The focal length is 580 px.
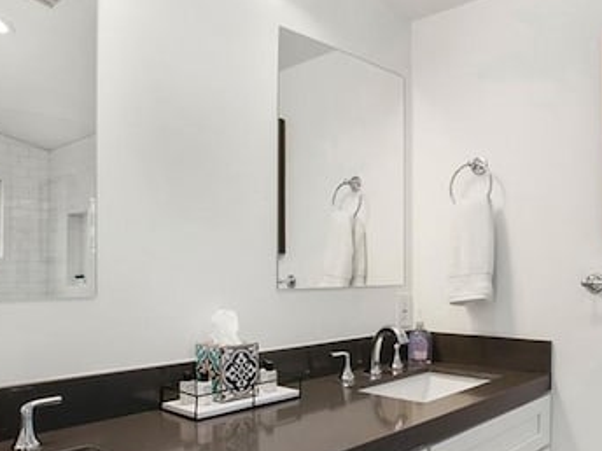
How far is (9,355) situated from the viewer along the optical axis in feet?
3.93

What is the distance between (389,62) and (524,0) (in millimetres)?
492

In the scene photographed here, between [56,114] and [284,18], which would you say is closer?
[56,114]

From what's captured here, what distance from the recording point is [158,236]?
4.70 ft

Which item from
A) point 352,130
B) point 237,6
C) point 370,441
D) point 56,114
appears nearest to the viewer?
point 370,441

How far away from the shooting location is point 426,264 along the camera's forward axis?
2.08 metres

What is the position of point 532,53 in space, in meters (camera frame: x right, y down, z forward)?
(0.75, -0.55, 1.82)

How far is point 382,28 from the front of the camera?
6.80ft

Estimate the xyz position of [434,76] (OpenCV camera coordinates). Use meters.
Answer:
(0.49, -0.54, 2.09)

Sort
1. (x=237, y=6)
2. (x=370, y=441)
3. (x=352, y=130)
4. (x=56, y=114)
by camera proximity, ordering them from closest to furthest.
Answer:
(x=370, y=441) < (x=56, y=114) < (x=237, y=6) < (x=352, y=130)

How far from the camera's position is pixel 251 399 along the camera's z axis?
4.56ft

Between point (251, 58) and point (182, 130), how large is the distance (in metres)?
0.32

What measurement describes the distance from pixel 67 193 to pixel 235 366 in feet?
1.75

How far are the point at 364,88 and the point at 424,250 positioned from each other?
2.02 feet

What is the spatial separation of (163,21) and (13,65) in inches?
14.6

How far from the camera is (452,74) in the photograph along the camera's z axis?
6.68 feet

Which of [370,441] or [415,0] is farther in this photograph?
[415,0]

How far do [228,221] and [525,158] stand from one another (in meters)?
0.97

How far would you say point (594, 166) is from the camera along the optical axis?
5.44 feet

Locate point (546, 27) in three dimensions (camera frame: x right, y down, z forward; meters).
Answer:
(0.78, -0.63, 1.80)

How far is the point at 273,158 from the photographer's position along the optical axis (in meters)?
1.70

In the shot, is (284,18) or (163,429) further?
(284,18)

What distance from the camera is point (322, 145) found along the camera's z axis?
1.86 meters
